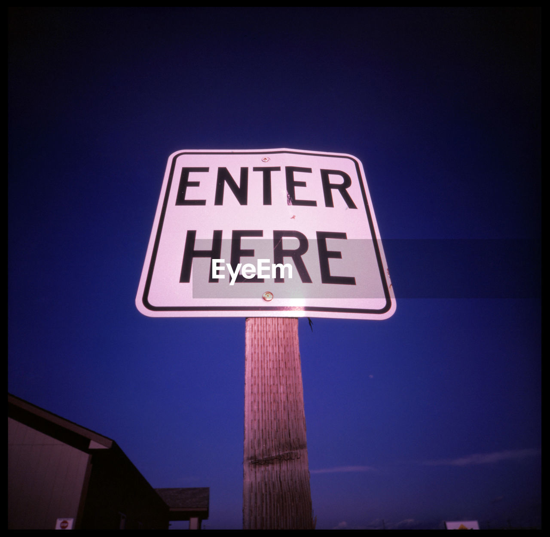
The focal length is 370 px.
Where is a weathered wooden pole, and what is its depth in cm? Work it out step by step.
Pixel: (274, 429)
Edge pixels: (270, 318), (277, 528)
Size in pixels = √((277 - 270)² + (528 - 318)²) = 210 px
Actual size ≈ 60.0 cm
Distance = focal length × actual size / size in pixels = 370 × 60.0 / 210 = 105.7 cm
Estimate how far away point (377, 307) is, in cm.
116.1
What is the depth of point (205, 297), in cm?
111.6
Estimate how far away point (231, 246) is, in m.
1.209
